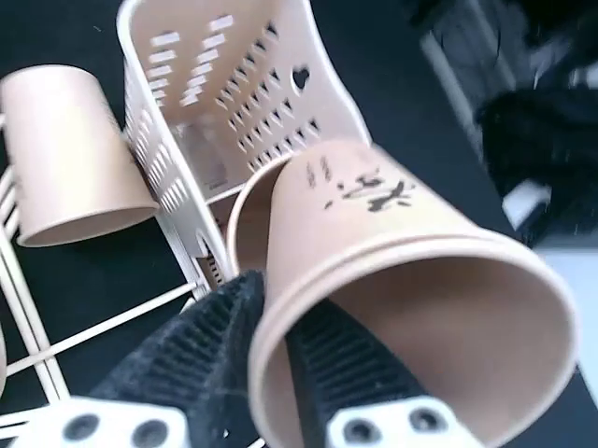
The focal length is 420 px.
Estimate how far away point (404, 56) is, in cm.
38.4
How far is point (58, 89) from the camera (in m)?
0.23
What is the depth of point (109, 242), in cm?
28.3
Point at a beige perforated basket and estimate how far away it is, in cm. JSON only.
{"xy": [235, 88], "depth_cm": 27.7}
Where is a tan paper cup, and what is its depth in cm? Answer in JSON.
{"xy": [81, 190], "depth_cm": 21.4}
